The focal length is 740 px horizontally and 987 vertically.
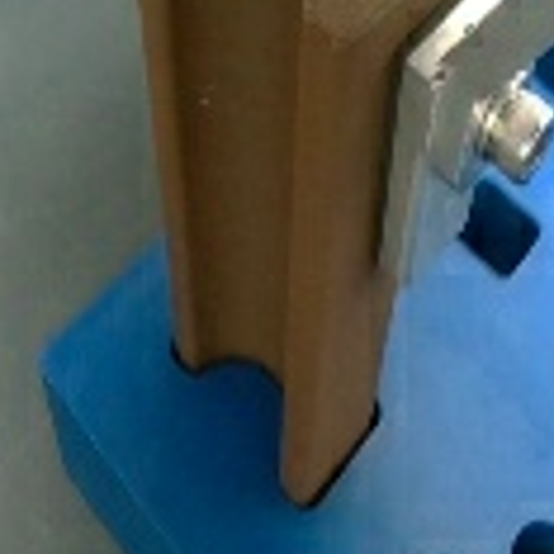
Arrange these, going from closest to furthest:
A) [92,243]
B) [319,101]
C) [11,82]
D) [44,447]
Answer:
[319,101] → [44,447] → [92,243] → [11,82]

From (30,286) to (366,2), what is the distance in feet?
0.606

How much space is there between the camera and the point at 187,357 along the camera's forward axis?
0.188 metres

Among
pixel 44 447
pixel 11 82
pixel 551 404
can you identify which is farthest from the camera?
pixel 11 82

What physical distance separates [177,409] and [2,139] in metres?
0.144

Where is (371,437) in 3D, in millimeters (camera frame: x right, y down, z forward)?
(24, 30, 184)

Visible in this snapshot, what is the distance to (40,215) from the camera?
0.269m

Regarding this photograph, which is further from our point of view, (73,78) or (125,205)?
(73,78)

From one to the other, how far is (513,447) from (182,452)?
8.3 centimetres

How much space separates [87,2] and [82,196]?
0.278ft

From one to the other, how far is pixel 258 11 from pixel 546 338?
117 mm

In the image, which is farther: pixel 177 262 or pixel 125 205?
pixel 125 205

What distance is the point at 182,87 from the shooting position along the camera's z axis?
0.467ft

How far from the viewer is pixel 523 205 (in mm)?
225

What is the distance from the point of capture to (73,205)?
273 mm

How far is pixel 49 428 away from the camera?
0.761ft

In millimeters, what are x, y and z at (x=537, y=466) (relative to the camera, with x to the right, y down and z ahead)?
(65, 36, 185)

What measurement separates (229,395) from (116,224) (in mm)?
103

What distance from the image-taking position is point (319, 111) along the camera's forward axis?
10.6 cm

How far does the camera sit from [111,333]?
0.192 metres

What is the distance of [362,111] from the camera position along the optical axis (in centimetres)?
10.8

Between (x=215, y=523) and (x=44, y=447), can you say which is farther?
(x=44, y=447)

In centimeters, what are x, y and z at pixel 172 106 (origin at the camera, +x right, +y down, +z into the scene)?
(-2.0, -2.5, 14.4)
